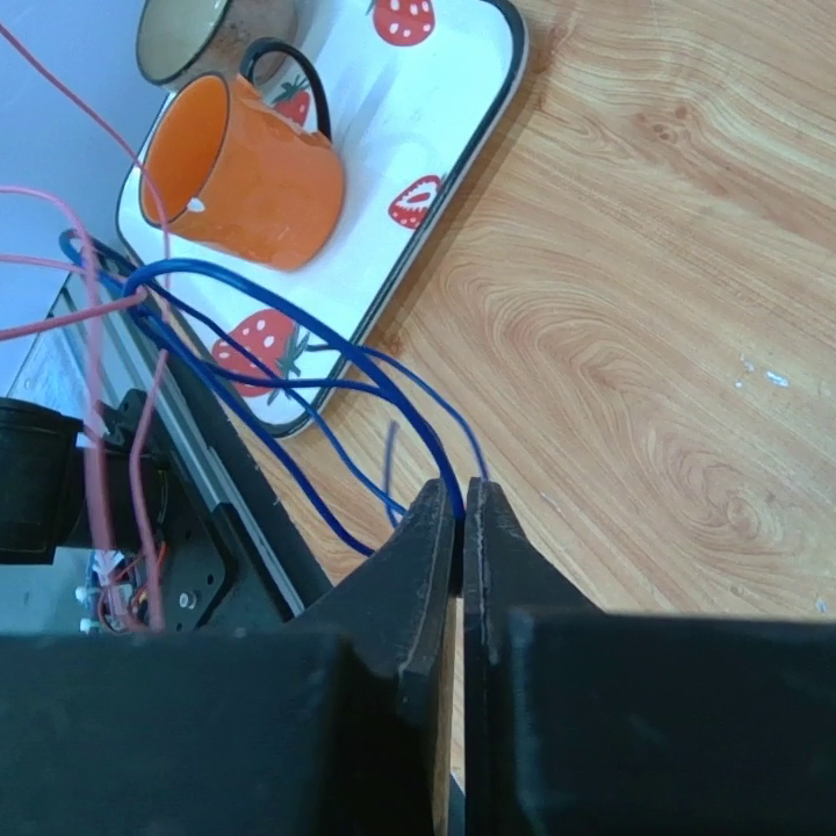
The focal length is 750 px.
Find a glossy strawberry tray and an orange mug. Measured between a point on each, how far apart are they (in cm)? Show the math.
Glossy strawberry tray: pixel (418, 59), depth ≈ 42.7 cm
Orange mug: pixel (243, 172), depth ≈ 38.9 cm
Gap in the image plane ≈ 11.8 cm
Depth gap = 42.7 − 38.9 = 3.8 cm
Distance = √(gap in the image plane² + depth gap²) = √(11.8² + 3.8²) = 12.4 cm
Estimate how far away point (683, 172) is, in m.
0.309
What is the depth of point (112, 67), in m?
0.611
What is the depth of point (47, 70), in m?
0.581
